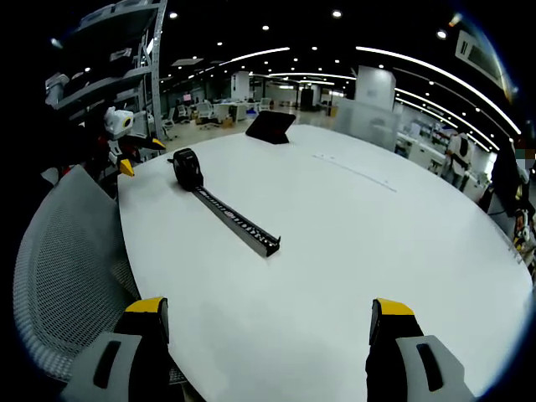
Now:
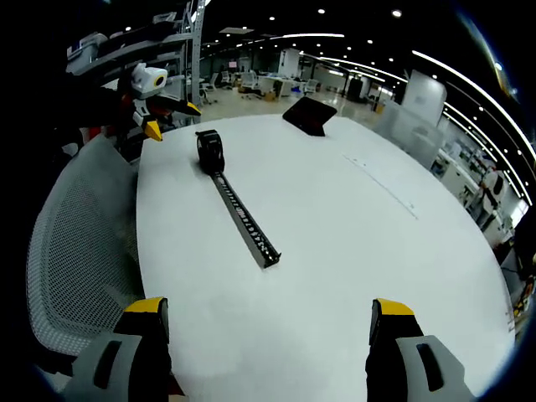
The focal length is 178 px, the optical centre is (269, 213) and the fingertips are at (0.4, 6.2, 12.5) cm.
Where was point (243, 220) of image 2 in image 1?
[234, 220]
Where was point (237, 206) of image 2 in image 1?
[224, 210]
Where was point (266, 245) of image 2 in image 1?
[263, 235]
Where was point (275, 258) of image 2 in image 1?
[275, 244]
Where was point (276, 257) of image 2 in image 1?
[276, 243]
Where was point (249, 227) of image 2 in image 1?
[242, 224]
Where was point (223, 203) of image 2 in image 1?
[209, 211]
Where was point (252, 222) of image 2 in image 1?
[243, 220]
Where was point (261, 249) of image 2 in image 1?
[259, 239]
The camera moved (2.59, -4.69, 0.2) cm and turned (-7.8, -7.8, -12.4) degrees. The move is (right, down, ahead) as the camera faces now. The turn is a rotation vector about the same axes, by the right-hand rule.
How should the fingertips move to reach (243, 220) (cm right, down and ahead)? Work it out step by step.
In image 1: (234, 220)
Lens distortion: small
With the camera's turn undone = (234, 220) rotated by (7.8, 7.8, 12.4) degrees = (260, 191)
Disparity in y = 191 - 220 = -29 px
Pixels from centre = 191 - 213 = -22 px
Depth = (focal length * move down - pixels from centre * move ahead) / disparity = (178 * (-4.69) - (-22) * 0.2) / (-29) = (-834.82 - (-4.4)) / (-29) = -830.42 / (-29) = 28.6 cm
Right of the camera = (x - centre x) * depth / focal length = (243 - 269) * 28.6 / 178 = -4.2 cm
Down from the camera = (y - centre y) * depth / focal length = (220 - 213) * 28.6 / 178 = 1.1 cm
Offset = (right, down, depth) - fingertips = (-4.2, 1.1, 28.6) - (0.4, 6.2, 12.5) = (-4.6, -5.1, 16.1) cm
Would closing now pinch that exact spot? no
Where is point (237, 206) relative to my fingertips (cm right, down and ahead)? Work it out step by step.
In image 1: (224, 210)
Lens distortion: small
With the camera's turn undone = (224, 210) rotated by (7.8, 7.8, 12.4) degrees = (253, 179)
Disparity in y = 179 - 206 = -27 px
Pixels from centre = 179 - 213 = -34 px
Depth = (focal length * move down - pixels from centre * move ahead) / disparity = (178 * (-4.69) - (-34) * 0.2) / (-27) = (-834.82 - (-6.8)) / (-27) = -828.02 / (-27) = 30.7 cm
Right of the camera = (x - centre x) * depth / focal length = (237 - 269) * 30.7 / 178 = -5.5 cm
Down from the camera = (y - centre y) * depth / focal length = (206 - 213) * 30.7 / 178 = -1.2 cm
Offset = (right, down, depth) - fingertips = (-5.5, -1.2, 30.7) - (0.4, 6.2, 12.5) = (-5.9, -7.4, 18.2) cm
Would closing now pinch that exact spot? no
